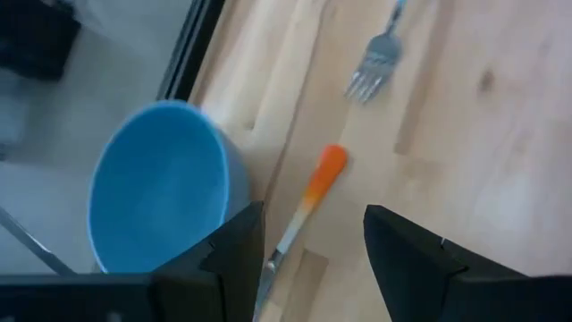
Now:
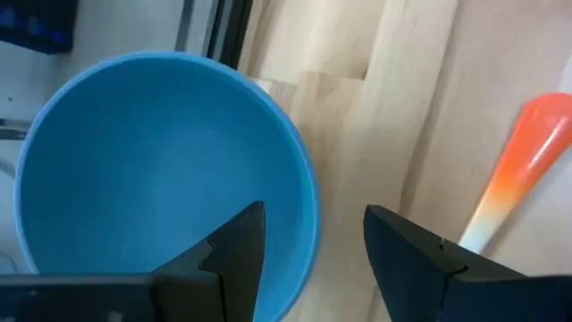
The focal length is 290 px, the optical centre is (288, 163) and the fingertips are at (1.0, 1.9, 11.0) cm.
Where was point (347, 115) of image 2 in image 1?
[240, 151]
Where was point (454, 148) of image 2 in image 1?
[292, 171]
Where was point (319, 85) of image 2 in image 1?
[229, 130]
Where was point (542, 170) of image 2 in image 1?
[328, 187]
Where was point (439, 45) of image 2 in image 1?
[290, 113]
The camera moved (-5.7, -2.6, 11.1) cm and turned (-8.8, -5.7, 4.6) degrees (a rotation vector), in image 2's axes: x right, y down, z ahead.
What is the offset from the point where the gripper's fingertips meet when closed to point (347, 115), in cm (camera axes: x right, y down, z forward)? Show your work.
Match in image 1: (240, 151)
Lens distortion: small
Corrected for the turn = (240, 151) rotated by (8.8, 5.7, -4.6) degrees = (266, 109)
Parallax in x = 266 - 347 = -81 px
Pixels from centre = 266 - 288 = -22 px
Depth = (focal length * move right - pixels from centre * move ahead) / parallax = (290 * (-5.7) - (-22) * 11.1) / (-81) = (-1653 - (-244.2)) / (-81) = -1408.8 / (-81) = 17.4 cm
Right of the camera = (x - centre x) * depth / focal length = (347 - 288) * 17.4 / 290 = 3.5 cm
Down from the camera = (y - centre y) * depth / focal length = (115 - 163) * 17.4 / 290 = -2.9 cm
From the fingertips = (right, down, depth) - fingertips = (3.5, -2.9, 17.4) - (1.0, 1.9, 11.0) = (2.5, -4.8, 6.4) cm
Between the fingers? no
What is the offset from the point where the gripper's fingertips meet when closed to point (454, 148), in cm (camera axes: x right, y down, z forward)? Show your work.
Match in image 1: (292, 171)
Lens distortion: small
Corrected for the turn = (292, 171) rotated by (8.8, 5.7, -4.6) degrees = (320, 125)
Parallax in x = 320 - 454 = -134 px
Pixels from centre = 320 - 288 = 32 px
Depth = (focal length * move right - pixels from centre * move ahead) / parallax = (290 * (-5.7) - 32 * 11.1) / (-134) = (-1653 - 355.2) / (-134) = -2008.2 / (-134) = 15.0 cm
Right of the camera = (x - centre x) * depth / focal length = (454 - 288) * 15.0 / 290 = 8.6 cm
Down from the camera = (y - centre y) * depth / focal length = (148 - 163) * 15.0 / 290 = -0.8 cm
From the fingertips = (right, down, depth) - fingertips = (8.6, -0.8, 15.0) - (1.0, 1.9, 11.0) = (7.6, -2.7, 4.0) cm
Between the fingers? no
